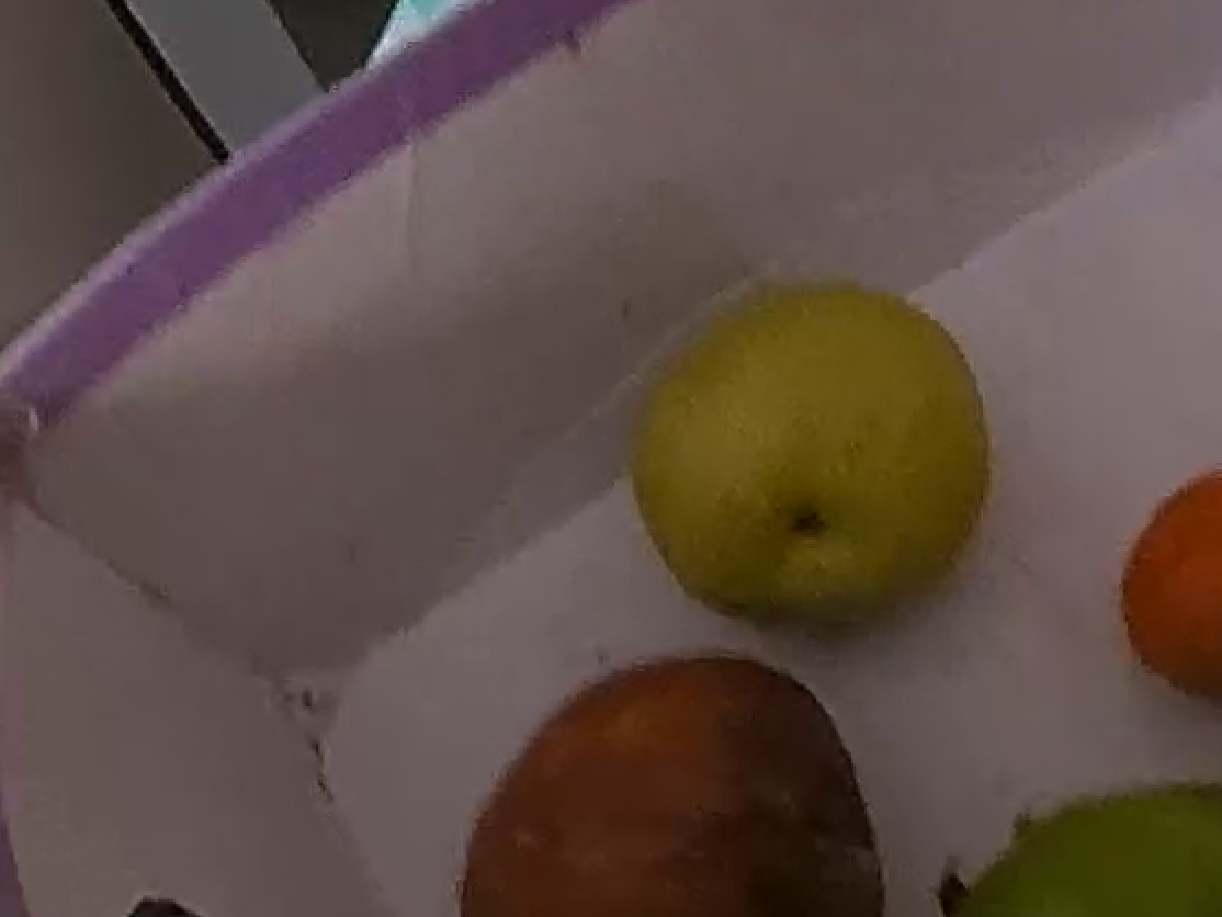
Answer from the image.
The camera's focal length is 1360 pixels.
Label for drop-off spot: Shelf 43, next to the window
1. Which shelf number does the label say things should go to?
The label says they should go to shelf 43.
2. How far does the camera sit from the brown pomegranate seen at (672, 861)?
around 18 centimeters
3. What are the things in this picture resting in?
A pale container with a purple rim
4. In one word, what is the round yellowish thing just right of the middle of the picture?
Fruit
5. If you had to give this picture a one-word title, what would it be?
Fruit
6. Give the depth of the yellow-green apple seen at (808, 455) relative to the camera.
around 22 centimeters
